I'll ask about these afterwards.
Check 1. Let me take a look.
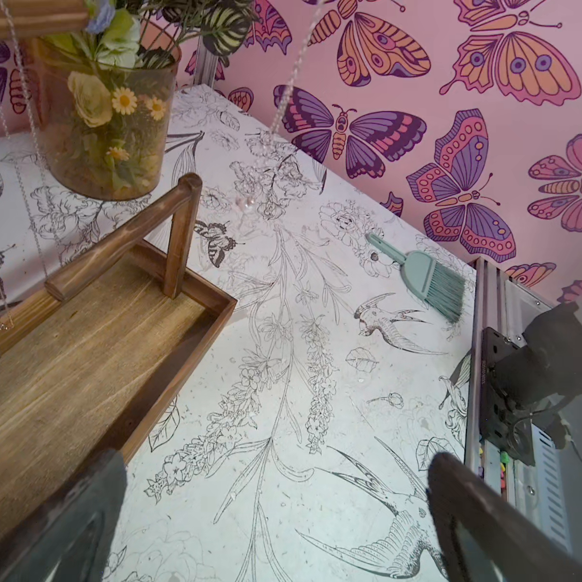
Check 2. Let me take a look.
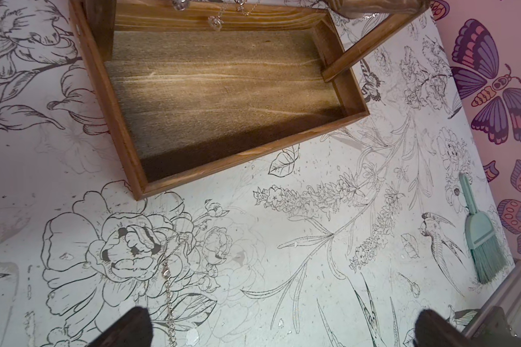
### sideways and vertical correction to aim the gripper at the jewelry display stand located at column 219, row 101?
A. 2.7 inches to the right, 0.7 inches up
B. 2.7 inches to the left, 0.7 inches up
B. 2.7 inches to the left, 0.7 inches up

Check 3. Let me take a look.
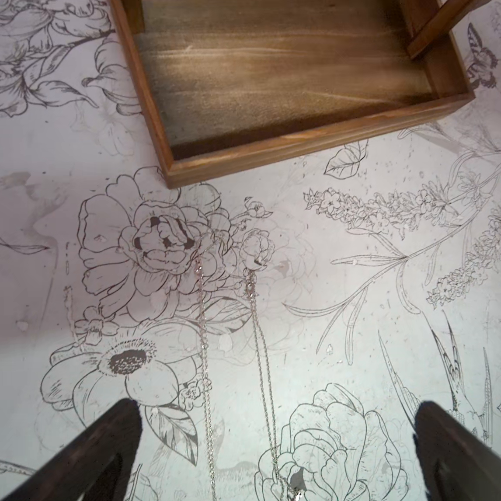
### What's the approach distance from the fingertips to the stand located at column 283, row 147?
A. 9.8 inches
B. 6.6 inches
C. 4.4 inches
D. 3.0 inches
B. 6.6 inches

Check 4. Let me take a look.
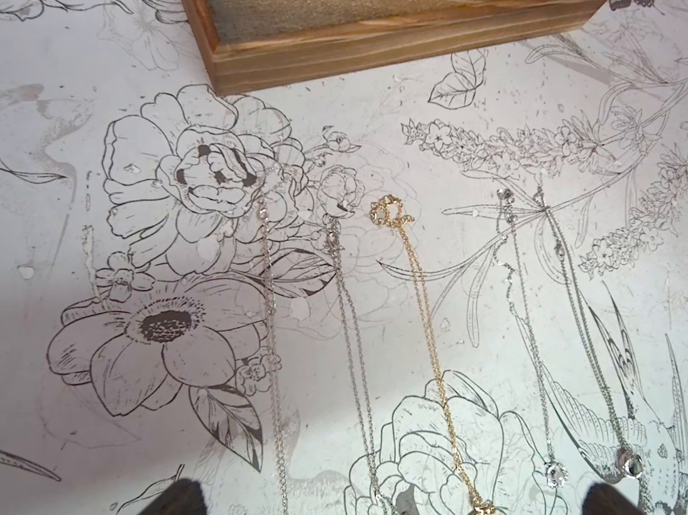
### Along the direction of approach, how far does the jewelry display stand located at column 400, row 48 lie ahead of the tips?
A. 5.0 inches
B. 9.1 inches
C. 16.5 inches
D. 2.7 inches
B. 9.1 inches

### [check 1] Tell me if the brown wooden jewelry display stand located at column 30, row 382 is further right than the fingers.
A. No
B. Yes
A. No

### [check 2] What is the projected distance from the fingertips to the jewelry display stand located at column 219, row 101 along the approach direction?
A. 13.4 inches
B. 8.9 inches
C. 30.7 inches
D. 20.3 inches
B. 8.9 inches

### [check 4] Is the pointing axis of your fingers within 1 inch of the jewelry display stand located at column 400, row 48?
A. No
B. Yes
A. No

